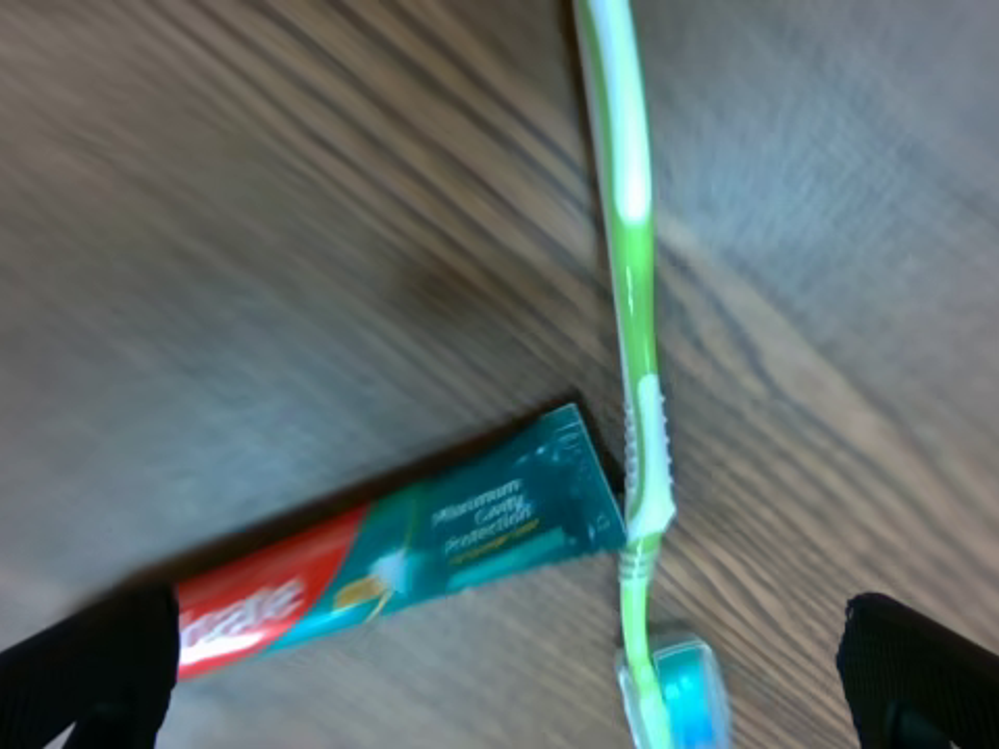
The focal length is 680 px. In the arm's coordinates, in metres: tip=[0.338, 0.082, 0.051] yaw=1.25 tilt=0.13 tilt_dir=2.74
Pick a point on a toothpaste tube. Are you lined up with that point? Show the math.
Toothpaste tube: pixel (515, 510)
Spot straight below the gripper: (507, 455)
Offset right in the image ≈ 0.002 m
Offset up in the image ≈ -0.011 m
Image right, in the arm's axes = (cos(yaw), sin(yaw)) = (cos(1.25), sin(1.25)) = (0.315, 0.949)
Image up, in the arm's axes = (-sin(yaw), cos(yaw)) = (-0.949, 0.315)
Move = offset right × image right + offset up × image up = 0.002 × (0.315, 0.949) + (-0.011) × (-0.949, 0.315) = (0.011, -0.002) m
Goal = tip + move = (0.338, 0.082) + (0.011, -0.002) = (0.349, 0.080) m
Distance to move = √(0.011² + (-0.002)²) = 0.011 m
Lined up (within 0.02 m)? 0.011 < 0.02, so yes
